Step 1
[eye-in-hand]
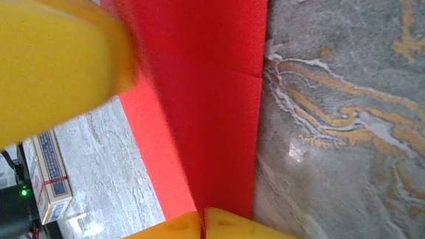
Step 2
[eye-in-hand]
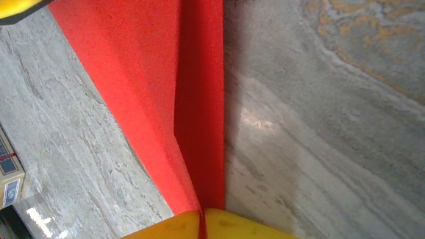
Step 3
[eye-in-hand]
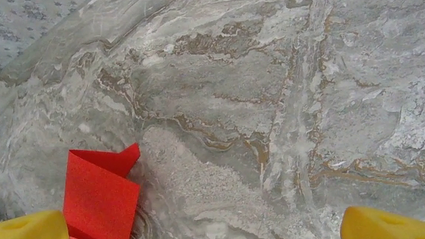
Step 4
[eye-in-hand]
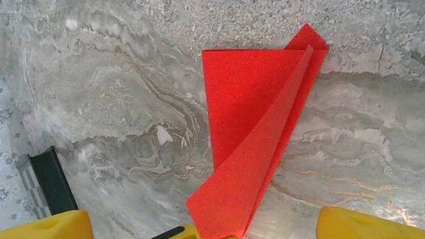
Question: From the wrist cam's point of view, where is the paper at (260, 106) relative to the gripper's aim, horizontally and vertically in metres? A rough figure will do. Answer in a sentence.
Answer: For the TCP to aim directly at the paper at (260, 106), the required in-plane correction is 0.03 metres to the right and 0.00 metres up.

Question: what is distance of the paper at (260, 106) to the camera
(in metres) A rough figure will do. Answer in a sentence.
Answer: From where the picture was taken, the paper at (260, 106) is about 0.17 metres away.

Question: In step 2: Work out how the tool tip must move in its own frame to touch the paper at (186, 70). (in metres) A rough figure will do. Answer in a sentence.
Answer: The end effector reaches the paper at (186, 70) with its fingertips after moving 0.01 metres to the left, 0.05 metres up and 0.01 metres forward.

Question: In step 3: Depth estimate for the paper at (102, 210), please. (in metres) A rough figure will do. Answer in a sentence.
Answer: Seen from the camera, the paper at (102, 210) lies at a depth of 0.30 metres.

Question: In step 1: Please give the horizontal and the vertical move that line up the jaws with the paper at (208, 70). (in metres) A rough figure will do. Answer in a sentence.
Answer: The gripper is lined up with the paper at (208, 70) once it moves 0.00 metres to the right and 0.05 metres up.

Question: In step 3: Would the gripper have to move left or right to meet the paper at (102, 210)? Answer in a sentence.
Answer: For alignment with the paper at (102, 210), the direction of travel is left.

